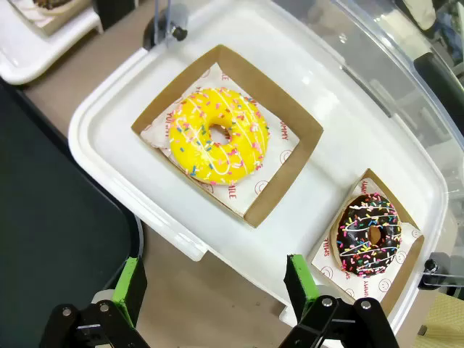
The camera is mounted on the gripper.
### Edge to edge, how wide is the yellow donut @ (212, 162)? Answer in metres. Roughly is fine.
The width across the yellow donut @ (212, 162) works out to 0.09m.

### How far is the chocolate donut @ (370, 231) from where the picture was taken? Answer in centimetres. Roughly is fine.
The depth of the chocolate donut @ (370, 231) is 25cm.

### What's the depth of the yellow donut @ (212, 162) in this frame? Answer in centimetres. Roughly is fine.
In camera coordinates, the yellow donut @ (212, 162) has a depth of 22cm.

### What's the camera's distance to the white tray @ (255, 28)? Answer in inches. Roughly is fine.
The estimated depth of the white tray @ (255, 28) from the camera is 12in.

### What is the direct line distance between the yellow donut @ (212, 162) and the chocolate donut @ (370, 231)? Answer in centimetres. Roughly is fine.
The vector from the yellow donut @ (212, 162) to the chocolate donut @ (370, 231) has a length of 18cm.

